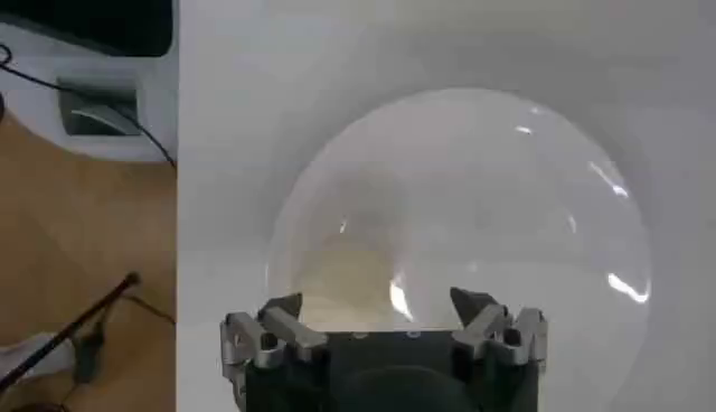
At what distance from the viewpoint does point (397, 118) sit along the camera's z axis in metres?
0.282

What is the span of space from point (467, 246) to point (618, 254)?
0.125 m

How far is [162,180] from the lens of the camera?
3.387ft

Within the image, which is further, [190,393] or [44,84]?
[44,84]

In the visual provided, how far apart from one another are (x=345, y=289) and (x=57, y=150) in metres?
1.138

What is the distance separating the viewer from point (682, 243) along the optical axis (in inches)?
12.39

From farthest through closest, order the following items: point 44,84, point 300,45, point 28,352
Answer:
point 28,352, point 44,84, point 300,45

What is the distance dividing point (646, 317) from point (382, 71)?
303mm

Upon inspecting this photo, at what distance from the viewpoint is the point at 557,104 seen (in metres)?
0.304

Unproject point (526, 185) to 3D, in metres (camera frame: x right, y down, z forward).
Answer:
(0.137, -0.021, 0.300)

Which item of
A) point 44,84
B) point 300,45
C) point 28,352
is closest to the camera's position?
point 300,45

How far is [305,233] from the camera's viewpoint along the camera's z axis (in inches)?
11.55

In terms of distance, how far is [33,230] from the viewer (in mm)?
1044

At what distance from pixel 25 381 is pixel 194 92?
4.275 ft

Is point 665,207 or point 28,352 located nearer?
point 665,207

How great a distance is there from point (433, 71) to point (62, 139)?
872 mm

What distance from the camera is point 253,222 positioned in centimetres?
30.9

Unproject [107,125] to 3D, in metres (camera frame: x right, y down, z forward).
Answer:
(-0.550, -0.185, 0.785)

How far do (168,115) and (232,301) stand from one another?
0.631 m

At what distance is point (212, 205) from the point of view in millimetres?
308

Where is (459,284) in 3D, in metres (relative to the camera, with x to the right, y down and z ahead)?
(0.084, 0.063, 0.312)

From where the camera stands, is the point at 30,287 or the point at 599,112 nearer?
the point at 599,112

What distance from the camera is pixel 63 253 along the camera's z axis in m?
1.050
